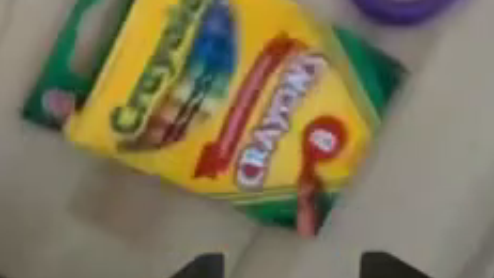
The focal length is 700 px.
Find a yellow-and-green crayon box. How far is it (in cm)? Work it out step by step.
Pixel: (236, 95)
Opposite edges: (73, 10), (367, 155)
Apparent size = √((367 − 73)² + (155 − 10)²) = 328 px
Real size ≈ 11.1 cm
Depth = focal length × real size ÷ apparent size = 700 × 11.1 ÷ 328 = 23.7 cm
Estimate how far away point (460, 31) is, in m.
0.257
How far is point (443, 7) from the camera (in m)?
0.250
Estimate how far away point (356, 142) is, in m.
0.243
